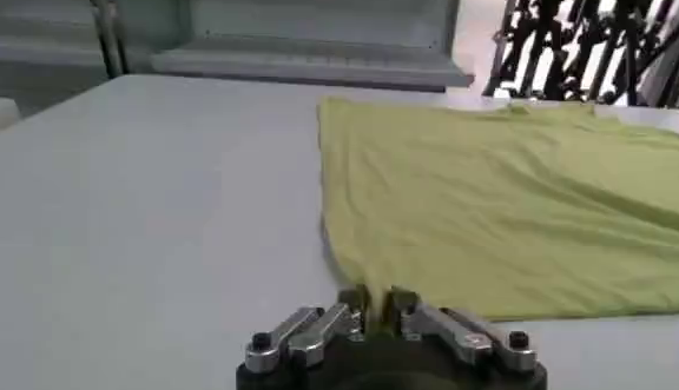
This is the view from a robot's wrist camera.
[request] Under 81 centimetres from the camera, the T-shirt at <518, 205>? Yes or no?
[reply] yes
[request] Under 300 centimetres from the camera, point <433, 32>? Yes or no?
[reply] yes
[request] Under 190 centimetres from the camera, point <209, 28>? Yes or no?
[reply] yes
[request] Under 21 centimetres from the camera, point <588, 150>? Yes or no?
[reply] no
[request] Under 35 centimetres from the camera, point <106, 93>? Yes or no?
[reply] no
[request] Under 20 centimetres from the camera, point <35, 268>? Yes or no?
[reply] no
